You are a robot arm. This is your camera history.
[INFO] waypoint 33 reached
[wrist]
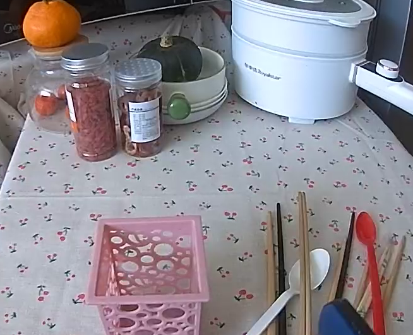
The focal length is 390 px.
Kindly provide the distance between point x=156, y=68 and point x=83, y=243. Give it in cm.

About 22.6 centimetres, straight-line.

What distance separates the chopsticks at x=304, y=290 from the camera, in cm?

I'd say 33.9 centimetres.

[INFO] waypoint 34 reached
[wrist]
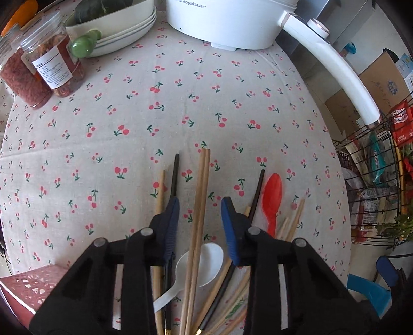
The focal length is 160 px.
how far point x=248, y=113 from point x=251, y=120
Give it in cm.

Approximately 0.9 centimetres.

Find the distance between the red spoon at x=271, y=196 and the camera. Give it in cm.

Roughly 15.1 centimetres.

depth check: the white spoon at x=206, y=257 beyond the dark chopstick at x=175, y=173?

No

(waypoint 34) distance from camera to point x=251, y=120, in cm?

18.0 centimetres, roughly.

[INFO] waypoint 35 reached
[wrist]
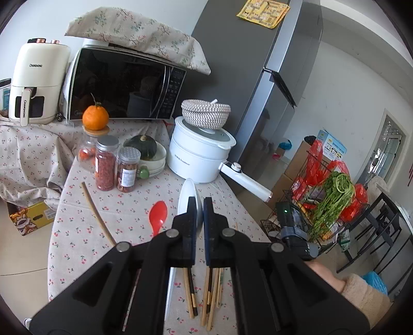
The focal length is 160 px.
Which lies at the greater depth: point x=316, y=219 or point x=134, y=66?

Point x=134, y=66 is deeper.

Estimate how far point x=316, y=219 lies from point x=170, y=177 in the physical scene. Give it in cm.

About 51.3 centimetres.

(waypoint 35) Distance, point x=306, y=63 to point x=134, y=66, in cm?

Roughly 106.8 centimetres.

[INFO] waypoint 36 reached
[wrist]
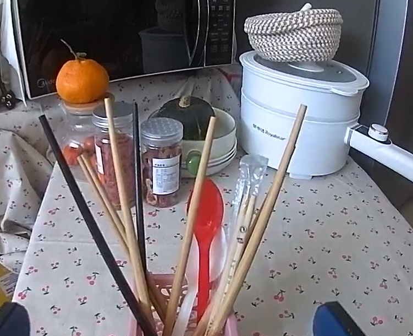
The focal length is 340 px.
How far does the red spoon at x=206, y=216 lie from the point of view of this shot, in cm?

Estimated at 24.3 centimetres.

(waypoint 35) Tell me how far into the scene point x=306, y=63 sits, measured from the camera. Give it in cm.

That's 75.2 centimetres.

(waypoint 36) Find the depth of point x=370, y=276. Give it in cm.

Its depth is about 39.8 centimetres.

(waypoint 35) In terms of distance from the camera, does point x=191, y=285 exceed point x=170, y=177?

No

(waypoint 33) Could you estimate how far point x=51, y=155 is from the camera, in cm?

Point x=51, y=155 sits about 50.9 centimetres away.

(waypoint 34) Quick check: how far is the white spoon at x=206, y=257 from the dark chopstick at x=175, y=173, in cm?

Straight line: 8.5 centimetres.

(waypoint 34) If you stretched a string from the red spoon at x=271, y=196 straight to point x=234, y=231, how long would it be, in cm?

Looks like 8.9 centimetres.

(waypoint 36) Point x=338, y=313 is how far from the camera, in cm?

9.6 centimetres.

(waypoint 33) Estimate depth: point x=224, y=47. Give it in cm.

Maybe 83.4 centimetres.

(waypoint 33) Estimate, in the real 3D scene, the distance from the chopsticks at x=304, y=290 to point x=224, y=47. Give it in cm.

~62.3 centimetres

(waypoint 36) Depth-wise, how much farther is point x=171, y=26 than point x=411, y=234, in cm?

by 16.2 centimetres

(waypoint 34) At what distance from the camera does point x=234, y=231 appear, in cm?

I'd estimate 8.1 centimetres.

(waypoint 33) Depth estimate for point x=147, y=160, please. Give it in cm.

Maybe 50.7 centimetres.

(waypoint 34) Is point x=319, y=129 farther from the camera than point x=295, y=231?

Yes

